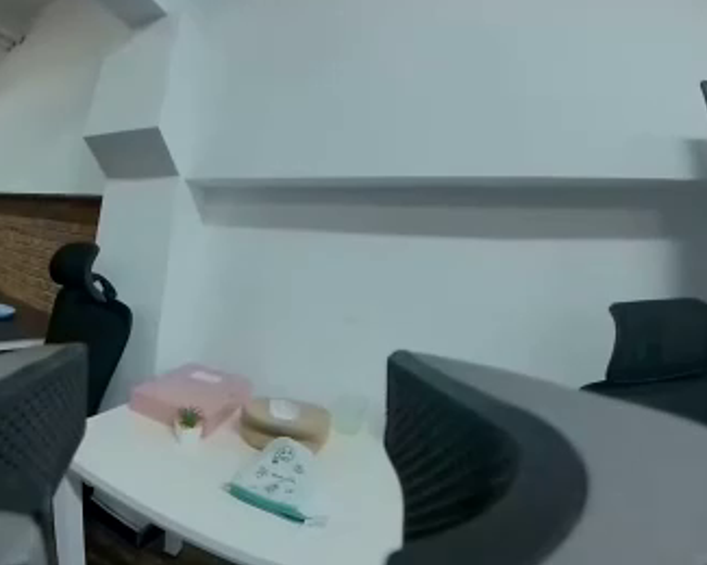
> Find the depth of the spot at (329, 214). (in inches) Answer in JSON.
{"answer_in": 44.6}
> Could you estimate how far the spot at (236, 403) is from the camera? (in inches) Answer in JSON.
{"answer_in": 36.5}
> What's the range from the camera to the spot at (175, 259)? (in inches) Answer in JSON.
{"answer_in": 40.7}
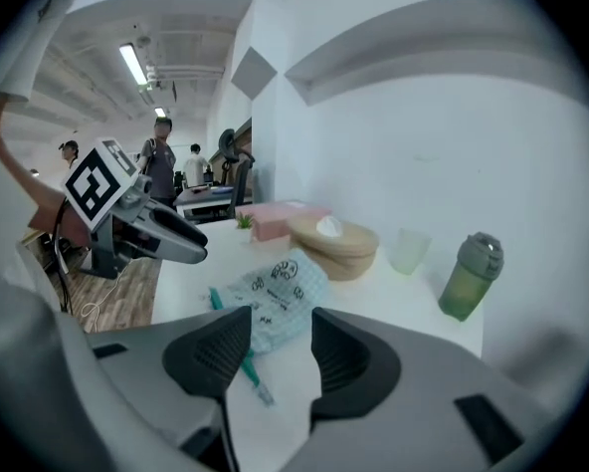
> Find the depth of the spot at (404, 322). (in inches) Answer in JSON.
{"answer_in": 7.9}
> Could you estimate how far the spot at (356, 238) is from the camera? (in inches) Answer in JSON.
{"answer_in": 11.5}
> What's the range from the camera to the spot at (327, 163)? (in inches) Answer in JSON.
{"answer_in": 27.1}
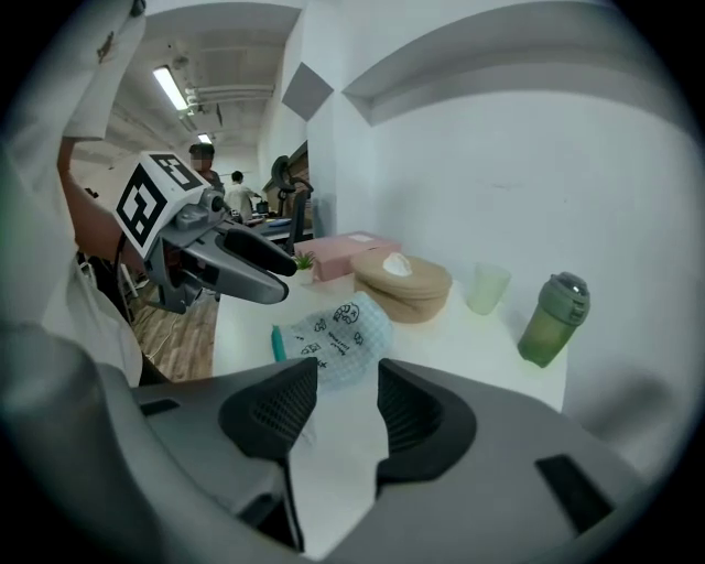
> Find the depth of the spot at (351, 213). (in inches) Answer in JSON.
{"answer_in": 30.8}
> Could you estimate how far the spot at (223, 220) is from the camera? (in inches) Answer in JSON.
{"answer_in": 6.6}
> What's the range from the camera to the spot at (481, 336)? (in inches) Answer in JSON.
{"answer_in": 10.1}
